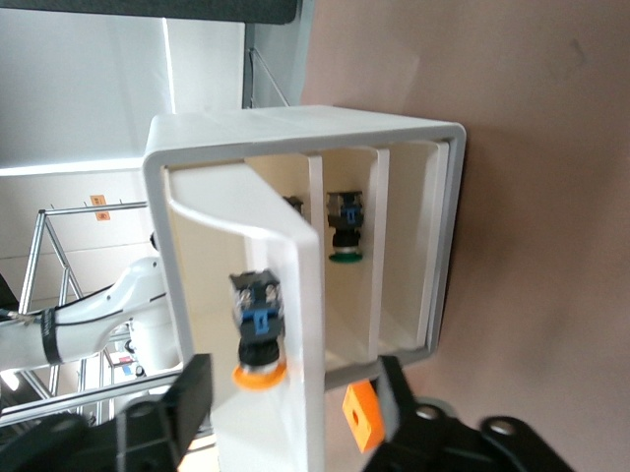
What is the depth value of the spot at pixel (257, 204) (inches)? roughly 8.0 in
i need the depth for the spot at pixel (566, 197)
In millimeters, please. roughly 289 mm
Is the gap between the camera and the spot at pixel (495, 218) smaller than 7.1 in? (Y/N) N
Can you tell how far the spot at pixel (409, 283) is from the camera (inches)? roughly 18.0 in
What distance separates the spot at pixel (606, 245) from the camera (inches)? roughly 10.5 in
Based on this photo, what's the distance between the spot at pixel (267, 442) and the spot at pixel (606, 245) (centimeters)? roughly 33.4 cm
